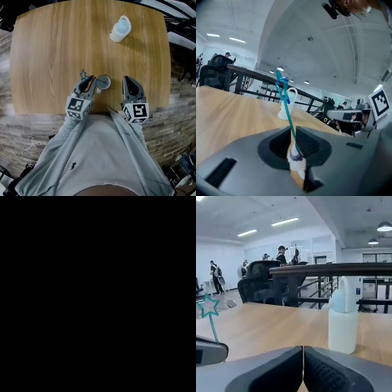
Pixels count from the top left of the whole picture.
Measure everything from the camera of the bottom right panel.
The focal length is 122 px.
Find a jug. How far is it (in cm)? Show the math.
Pixel: (341, 320)
Edges: (329, 313), (358, 315)
Size in the image = √((358 - 329)² + (315 - 313)²) = 29 px
Actual size ≈ 7.6 cm
Depth = focal length · actual size / size in the image = 122 · 7.6 / 29 = 32.0 cm
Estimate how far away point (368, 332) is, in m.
0.416
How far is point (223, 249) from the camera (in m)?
5.134
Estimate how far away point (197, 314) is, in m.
2.624
